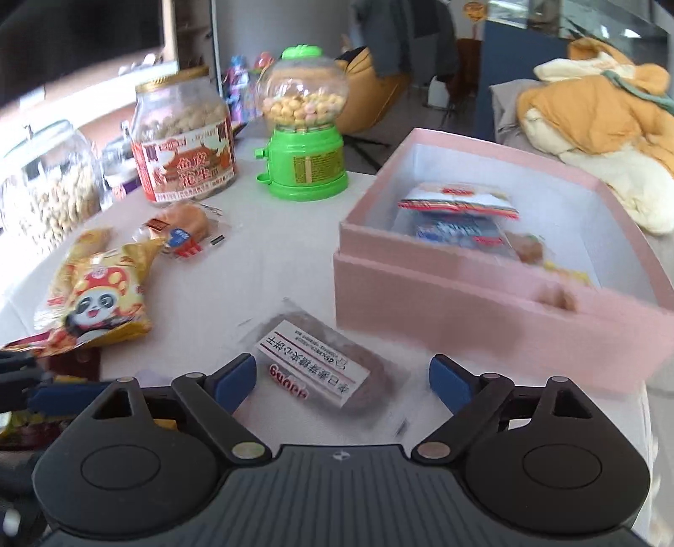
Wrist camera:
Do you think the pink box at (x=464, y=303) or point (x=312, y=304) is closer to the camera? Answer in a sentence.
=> It's the pink box at (x=464, y=303).
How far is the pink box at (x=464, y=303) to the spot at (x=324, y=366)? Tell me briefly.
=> About 3.0 inches.
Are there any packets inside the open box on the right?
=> Yes, several packets.
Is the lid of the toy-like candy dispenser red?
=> No, the lid of the dispenser is green.
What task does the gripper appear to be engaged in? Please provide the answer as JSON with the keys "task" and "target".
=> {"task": "apparently picking up or placing a packaged snack", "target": "brown snack in a clear wrapper with a white label"}
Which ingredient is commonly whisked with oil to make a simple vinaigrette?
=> Vinegar
